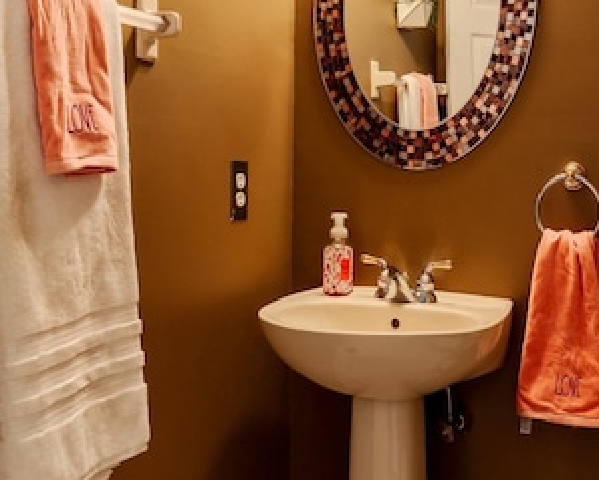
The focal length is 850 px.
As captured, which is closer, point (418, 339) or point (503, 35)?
point (418, 339)

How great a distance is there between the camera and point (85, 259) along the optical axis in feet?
4.26

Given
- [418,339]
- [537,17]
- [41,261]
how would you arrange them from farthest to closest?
[537,17] > [418,339] > [41,261]

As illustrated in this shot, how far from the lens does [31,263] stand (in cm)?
118

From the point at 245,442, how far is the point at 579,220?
0.94 metres

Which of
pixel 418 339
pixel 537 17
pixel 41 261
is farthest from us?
pixel 537 17

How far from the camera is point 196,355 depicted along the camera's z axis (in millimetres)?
1827

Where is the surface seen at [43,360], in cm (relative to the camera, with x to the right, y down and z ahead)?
(-36, 17, 119)

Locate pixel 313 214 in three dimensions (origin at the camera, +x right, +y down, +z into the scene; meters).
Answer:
(0.04, -0.07, 2.24)

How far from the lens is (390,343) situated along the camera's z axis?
1.65 m

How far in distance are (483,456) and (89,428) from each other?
112cm

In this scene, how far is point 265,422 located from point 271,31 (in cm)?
98

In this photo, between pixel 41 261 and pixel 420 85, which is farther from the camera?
pixel 420 85

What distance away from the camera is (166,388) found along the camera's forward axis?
1.72 meters

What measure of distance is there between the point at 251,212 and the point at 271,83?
342 millimetres

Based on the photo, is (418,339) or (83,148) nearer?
(83,148)

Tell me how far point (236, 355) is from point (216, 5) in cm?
80

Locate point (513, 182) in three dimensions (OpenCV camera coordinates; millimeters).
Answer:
(502, -136, 2011)

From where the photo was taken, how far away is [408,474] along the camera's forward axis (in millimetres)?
1890

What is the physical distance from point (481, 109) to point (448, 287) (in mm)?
436

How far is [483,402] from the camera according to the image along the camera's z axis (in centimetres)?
209

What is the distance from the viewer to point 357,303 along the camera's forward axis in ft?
6.64

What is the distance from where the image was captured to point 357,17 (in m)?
2.14
